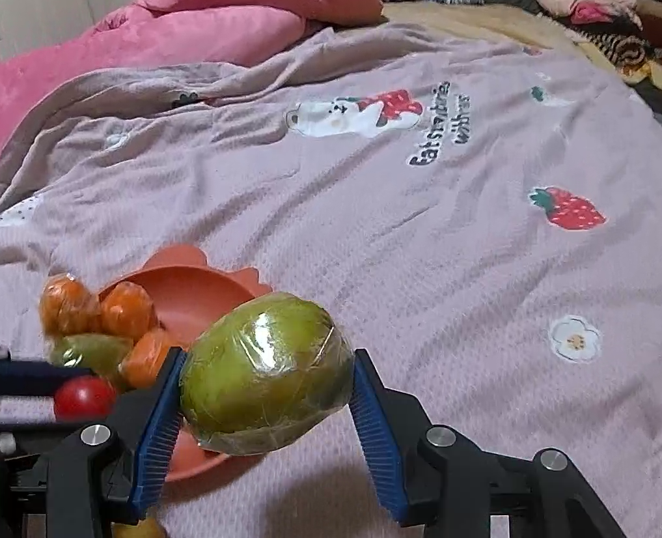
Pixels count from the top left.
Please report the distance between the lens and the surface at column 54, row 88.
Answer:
Roughly 35 cm.
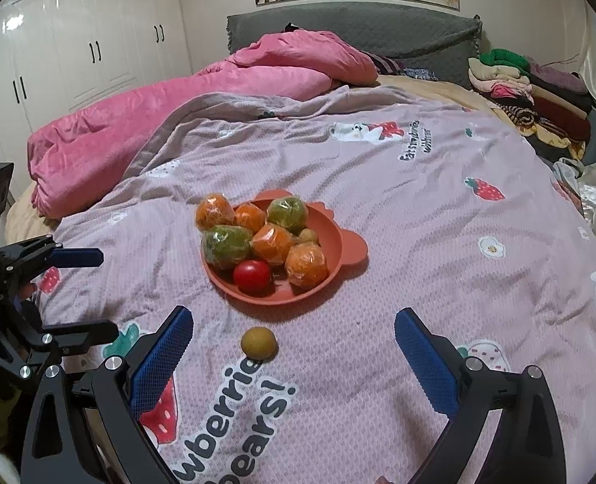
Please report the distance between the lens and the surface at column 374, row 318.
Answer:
Roughly 18 cm.
